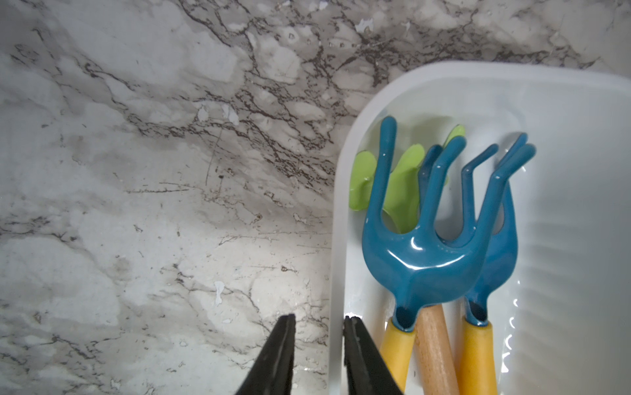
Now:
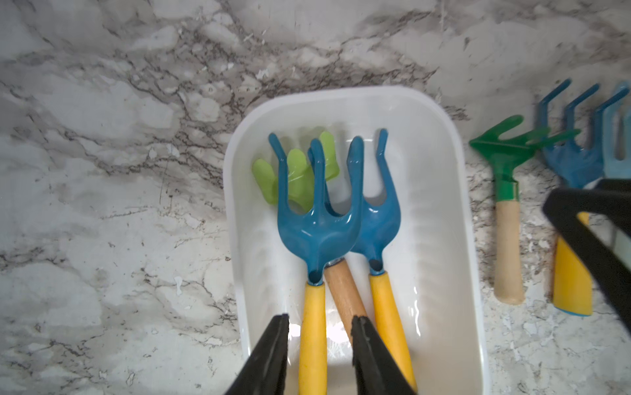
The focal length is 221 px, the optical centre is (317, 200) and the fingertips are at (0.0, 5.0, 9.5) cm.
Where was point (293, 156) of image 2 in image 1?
[411, 153]
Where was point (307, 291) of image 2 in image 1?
[391, 334]
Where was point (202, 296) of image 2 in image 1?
[247, 309]
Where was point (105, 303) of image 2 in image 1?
[124, 300]
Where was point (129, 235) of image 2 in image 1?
[162, 220]
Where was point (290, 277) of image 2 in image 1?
[361, 304]
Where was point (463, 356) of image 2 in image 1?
out of view
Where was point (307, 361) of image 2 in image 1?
out of view
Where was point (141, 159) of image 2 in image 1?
[186, 120]
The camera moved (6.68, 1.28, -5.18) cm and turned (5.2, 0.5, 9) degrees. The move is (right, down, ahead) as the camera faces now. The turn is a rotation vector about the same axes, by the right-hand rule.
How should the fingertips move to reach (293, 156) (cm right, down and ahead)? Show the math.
Match in image 1: (411, 153)
Lens distortion: small
Without the rotation = (411, 153) rotated by (-5.2, -0.5, -9) degrees = (400, 160)
Disparity in x = 400 - 293 = 107 px
Pixels from centre = 400 - 317 = 83 px
Depth = (focal length * move right - pixels from centre * move ahead) / disparity = (221 * 6.68 - 83 * (-5.18)) / 107 = (1476.28 - (-429.94)) / 107 = 1906.22 / 107 = 17.8 cm
Right of the camera ~ -1.9 cm
Down from the camera ~ -3.4 cm
Offset = (right, down, depth) - fingertips = (-1.9, -3.4, 17.8) - (0.0, 5.0, 9.5) = (-1.9, -8.4, 8.3) cm
Between the fingers? no
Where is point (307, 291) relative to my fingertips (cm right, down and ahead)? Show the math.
Match in image 1: (391, 334)
Lens distortion: small
Without the rotation = (391, 334) rotated by (-5.2, -0.5, -9) degrees = (416, 348)
Disparity in x = 416 - 307 = 109 px
Pixels from centre = 416 - 317 = 99 px
Depth = (focal length * move right - pixels from centre * move ahead) / disparity = (221 * 6.68 - 99 * (-5.18)) / 109 = (1476.28 - (-512.82)) / 109 = 1989.1 / 109 = 18.2 cm
Right of the camera ~ -0.9 cm
Down from the camera ~ 7.0 cm
Offset = (right, down, depth) - fingertips = (-0.9, 7.0, 18.2) - (0.0, 5.0, 9.5) = (-0.9, 2.0, 8.7) cm
Between the fingers? no
